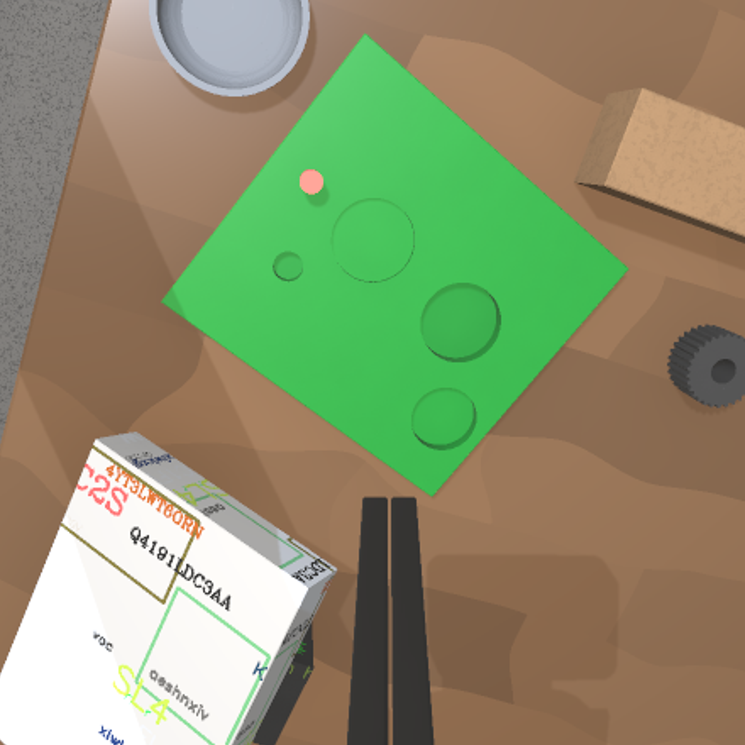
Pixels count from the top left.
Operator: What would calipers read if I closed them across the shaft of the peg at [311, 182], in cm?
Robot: 1.1 centimetres
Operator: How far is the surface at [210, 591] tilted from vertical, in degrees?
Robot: 59 degrees
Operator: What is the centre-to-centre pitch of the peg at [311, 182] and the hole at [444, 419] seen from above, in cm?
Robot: 13.7 centimetres
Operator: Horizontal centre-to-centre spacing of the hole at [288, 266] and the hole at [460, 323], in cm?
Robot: 9.0 centimetres
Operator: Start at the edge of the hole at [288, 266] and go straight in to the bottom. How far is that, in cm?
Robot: 0.7 centimetres
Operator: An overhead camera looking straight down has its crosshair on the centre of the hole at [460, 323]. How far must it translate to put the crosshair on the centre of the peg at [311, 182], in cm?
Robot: 10.1 centimetres
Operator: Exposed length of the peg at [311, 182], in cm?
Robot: 1.5 centimetres
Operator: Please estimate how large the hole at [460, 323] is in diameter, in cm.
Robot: 4.1 centimetres
